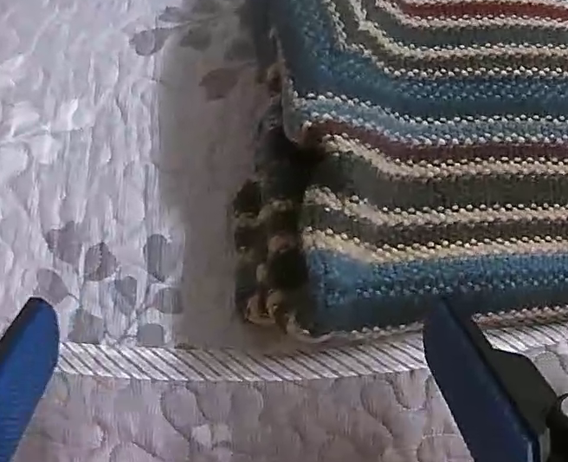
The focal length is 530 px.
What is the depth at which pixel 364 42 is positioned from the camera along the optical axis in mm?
253

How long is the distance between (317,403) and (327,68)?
0.162 m

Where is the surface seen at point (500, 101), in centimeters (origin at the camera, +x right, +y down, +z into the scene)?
(11.8, -6.6, 26.4)

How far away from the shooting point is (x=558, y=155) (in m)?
0.256

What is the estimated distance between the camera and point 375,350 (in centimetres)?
27.0

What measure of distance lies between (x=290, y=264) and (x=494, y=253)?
10.1 centimetres

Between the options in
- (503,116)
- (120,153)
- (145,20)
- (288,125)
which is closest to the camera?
(288,125)

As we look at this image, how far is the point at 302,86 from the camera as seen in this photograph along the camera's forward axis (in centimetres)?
23.3

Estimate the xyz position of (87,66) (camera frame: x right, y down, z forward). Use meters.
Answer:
(-0.132, -0.109, 0.328)

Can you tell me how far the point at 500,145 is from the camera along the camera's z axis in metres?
0.258

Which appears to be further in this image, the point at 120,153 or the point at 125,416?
the point at 120,153

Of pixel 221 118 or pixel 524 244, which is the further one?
pixel 221 118

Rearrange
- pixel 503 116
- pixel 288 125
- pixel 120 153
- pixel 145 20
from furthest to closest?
pixel 145 20
pixel 120 153
pixel 503 116
pixel 288 125

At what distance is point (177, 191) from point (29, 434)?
15.7 cm

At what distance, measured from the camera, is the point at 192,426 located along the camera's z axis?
246mm

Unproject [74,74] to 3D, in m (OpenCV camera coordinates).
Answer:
(-0.140, -0.102, 0.324)

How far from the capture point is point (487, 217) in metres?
0.252

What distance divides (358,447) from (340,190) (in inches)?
5.07

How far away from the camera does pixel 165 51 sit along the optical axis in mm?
336

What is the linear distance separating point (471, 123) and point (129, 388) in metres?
0.220

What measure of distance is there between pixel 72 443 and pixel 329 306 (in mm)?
143

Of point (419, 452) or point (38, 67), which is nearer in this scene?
point (419, 452)

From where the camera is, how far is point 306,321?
0.701ft
